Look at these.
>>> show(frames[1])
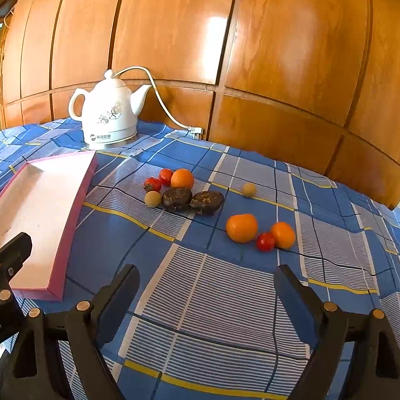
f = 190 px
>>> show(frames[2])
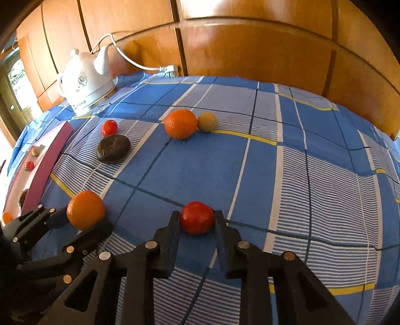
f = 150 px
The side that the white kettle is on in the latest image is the left.
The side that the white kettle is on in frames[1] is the left.
